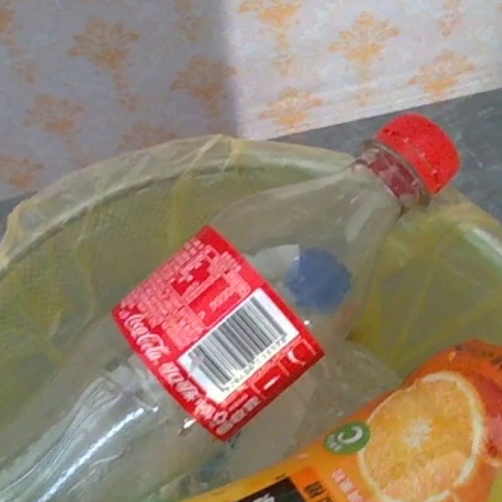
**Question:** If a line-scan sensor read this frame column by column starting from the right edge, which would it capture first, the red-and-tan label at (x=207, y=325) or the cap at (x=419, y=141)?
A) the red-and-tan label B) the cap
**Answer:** B

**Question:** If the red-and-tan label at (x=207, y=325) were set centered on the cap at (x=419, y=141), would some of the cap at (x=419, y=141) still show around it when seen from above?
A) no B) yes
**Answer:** A

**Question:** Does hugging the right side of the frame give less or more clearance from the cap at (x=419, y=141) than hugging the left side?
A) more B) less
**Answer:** B

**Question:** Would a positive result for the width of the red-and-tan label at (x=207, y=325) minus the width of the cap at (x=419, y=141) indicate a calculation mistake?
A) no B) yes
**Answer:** A

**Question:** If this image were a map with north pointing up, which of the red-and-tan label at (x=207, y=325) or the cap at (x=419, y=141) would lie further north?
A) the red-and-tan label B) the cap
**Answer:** B

